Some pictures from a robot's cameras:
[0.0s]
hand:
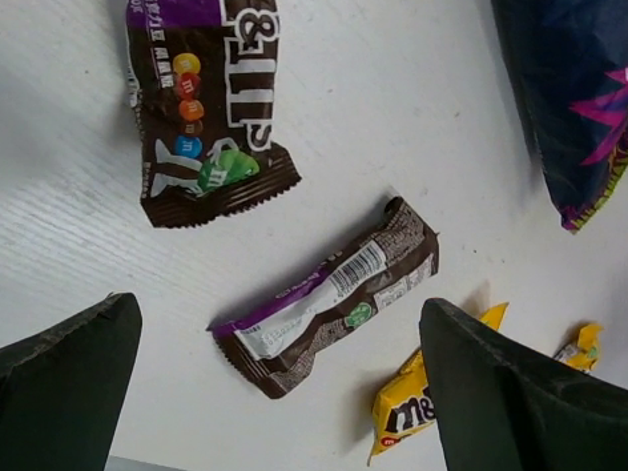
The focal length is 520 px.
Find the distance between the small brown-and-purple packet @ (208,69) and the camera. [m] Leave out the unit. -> 0.17
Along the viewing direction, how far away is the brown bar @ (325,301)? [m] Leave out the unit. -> 0.26
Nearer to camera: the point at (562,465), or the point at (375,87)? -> point at (562,465)
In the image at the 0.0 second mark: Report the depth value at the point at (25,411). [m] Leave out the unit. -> 0.09
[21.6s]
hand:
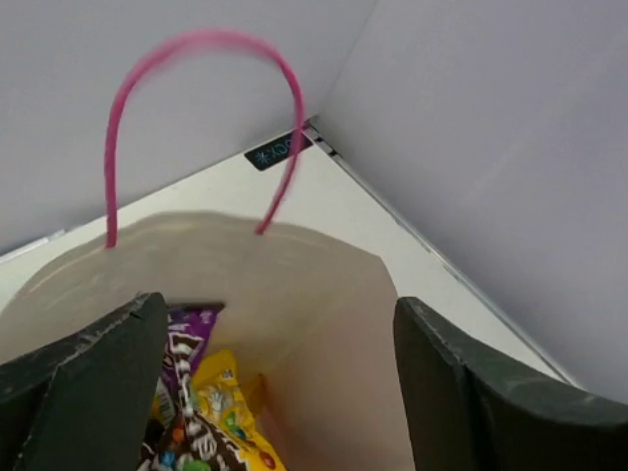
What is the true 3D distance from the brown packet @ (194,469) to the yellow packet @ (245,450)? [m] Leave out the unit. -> 0.03
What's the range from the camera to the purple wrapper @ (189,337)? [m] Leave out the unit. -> 0.29
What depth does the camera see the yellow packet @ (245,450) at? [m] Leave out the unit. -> 0.29
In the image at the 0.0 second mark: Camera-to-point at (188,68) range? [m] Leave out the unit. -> 0.17
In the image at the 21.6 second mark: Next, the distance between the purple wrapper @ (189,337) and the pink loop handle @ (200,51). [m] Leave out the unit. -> 0.30
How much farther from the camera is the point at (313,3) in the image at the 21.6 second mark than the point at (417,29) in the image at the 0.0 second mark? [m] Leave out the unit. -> 0.31
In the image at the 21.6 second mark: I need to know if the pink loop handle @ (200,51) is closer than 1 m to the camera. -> yes
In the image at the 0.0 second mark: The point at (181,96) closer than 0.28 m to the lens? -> yes
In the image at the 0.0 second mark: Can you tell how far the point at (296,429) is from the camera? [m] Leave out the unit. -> 0.32
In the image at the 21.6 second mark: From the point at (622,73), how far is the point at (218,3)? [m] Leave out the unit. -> 0.40
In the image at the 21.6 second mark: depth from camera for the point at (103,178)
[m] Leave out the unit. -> 0.51
